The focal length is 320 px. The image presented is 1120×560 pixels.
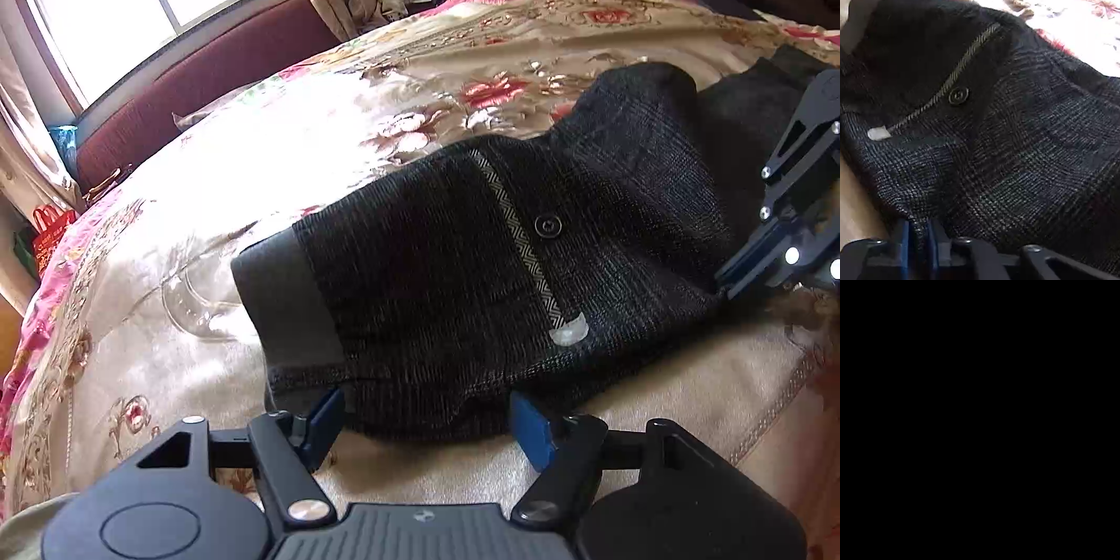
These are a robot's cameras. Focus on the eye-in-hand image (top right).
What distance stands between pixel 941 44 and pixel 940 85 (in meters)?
0.036

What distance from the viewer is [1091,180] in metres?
0.159

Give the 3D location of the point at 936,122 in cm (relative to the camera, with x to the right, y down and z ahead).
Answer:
(-3.1, -1.2, 22.4)

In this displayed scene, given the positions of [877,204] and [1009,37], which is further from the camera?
[1009,37]

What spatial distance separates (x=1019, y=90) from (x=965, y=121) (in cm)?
4.3

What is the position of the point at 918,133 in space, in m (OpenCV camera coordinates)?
(-0.043, -0.004, 0.221)

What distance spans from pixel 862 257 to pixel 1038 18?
315mm

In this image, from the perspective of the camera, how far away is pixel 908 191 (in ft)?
0.607

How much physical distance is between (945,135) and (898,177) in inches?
1.78

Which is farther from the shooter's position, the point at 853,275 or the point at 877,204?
the point at 877,204

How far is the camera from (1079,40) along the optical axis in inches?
11.91

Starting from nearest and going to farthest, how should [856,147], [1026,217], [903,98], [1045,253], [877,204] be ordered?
[1045,253], [1026,217], [877,204], [856,147], [903,98]

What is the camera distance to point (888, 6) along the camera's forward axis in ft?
0.855

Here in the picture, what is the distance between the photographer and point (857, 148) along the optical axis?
20.8 cm

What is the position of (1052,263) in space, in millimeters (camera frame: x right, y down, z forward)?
(22, 35, 85)

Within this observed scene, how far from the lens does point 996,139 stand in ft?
0.643

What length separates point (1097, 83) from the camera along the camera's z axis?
23.2 cm

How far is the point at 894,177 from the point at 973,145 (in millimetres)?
53

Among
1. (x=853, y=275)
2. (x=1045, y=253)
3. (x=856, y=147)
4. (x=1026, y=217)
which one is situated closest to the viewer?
(x=853, y=275)

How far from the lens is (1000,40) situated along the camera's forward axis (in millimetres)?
230

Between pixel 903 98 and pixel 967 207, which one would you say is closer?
pixel 967 207

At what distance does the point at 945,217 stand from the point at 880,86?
136mm

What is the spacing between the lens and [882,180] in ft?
0.618
